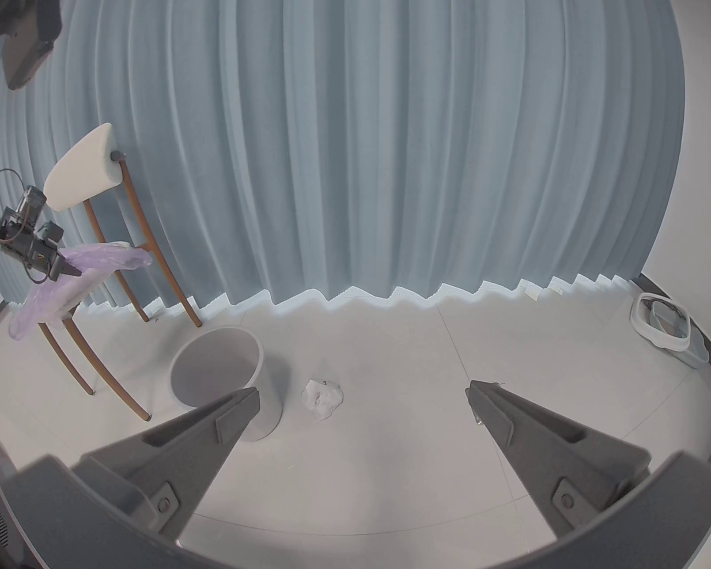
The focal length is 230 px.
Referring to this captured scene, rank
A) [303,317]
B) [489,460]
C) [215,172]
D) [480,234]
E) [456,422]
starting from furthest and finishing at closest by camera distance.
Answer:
[303,317] → [480,234] → [215,172] → [456,422] → [489,460]

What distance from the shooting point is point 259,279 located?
93.8cm

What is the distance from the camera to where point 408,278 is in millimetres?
879

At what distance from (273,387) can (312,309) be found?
41.2 cm

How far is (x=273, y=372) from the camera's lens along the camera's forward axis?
2.236 feet

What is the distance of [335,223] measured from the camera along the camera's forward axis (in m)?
0.756

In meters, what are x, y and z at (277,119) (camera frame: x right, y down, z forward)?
(-0.241, -0.499, 0.581)

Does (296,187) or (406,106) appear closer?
(406,106)

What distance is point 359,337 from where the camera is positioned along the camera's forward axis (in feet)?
2.566

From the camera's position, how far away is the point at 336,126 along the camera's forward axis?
0.586m

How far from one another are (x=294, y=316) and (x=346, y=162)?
593 millimetres

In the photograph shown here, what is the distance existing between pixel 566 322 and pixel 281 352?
112.5 cm

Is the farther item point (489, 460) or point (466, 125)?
point (466, 125)

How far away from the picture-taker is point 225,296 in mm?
987

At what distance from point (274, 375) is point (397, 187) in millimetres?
698

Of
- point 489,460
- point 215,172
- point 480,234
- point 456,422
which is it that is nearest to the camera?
point 489,460

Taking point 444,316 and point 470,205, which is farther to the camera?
point 444,316

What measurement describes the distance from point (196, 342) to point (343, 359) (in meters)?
0.429

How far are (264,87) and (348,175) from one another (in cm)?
37.8

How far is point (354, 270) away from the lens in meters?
0.912

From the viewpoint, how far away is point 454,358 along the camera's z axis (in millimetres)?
678

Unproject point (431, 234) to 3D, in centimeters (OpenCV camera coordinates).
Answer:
(26.1, -17.1, 74.7)

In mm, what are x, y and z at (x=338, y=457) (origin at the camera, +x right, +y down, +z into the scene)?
(-46, 417, 474)
